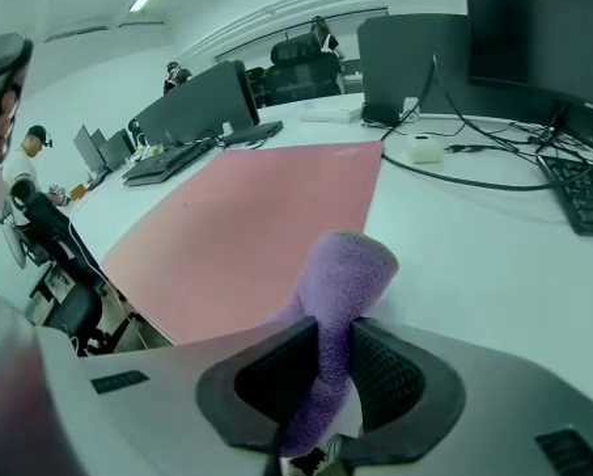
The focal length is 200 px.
1. Can you see the soft purple cloth? Return JSON.
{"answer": true}
2. What is the true 3D distance from the point at (405, 109) to the point at (368, 131) (cm)? Return JSON.
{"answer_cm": 13.0}
3. Camera-to-point at (224, 176) range (cm)? Return JSON.
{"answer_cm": 39.9}
